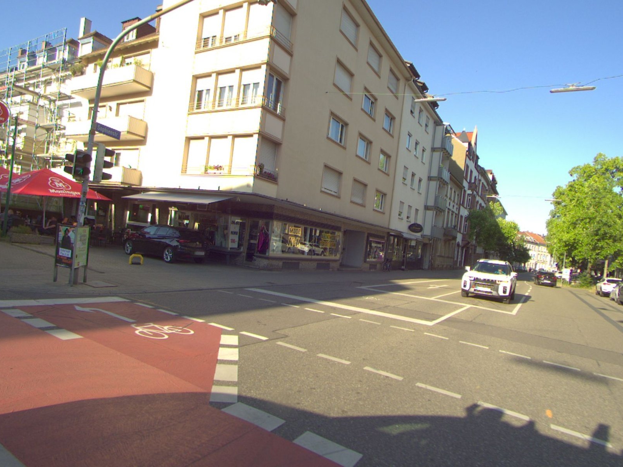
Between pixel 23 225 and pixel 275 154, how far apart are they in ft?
34.9

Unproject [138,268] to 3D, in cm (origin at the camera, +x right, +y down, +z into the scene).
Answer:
(-574, 112, 1275)

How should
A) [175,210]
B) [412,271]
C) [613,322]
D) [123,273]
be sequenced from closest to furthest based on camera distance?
[123,273]
[613,322]
[175,210]
[412,271]

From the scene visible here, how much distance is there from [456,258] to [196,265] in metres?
46.5

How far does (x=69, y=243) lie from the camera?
8.37 metres

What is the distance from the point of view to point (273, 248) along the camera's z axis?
1703 cm

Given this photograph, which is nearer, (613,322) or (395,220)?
(613,322)

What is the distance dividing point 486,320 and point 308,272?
10366 millimetres

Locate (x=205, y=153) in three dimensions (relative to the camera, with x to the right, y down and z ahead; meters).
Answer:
(-4.77, -3.46, 17.38)

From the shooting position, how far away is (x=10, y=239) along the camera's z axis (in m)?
14.9

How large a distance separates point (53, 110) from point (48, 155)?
480cm

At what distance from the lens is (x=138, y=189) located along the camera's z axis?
18.0 metres

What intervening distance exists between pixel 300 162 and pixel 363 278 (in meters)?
7.14

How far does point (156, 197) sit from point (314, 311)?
423 inches

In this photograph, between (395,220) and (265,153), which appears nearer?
(265,153)

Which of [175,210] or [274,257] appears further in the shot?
[175,210]

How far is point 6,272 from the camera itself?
9150 mm

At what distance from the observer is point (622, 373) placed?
6.48 metres

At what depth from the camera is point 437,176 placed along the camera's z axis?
37183 mm

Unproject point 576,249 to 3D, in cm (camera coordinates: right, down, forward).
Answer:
(3170, 181, 4582)

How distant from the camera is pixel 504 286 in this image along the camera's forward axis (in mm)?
15195

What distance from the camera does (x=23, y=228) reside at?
15399 mm

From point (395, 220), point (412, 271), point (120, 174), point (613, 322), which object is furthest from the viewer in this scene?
point (412, 271)
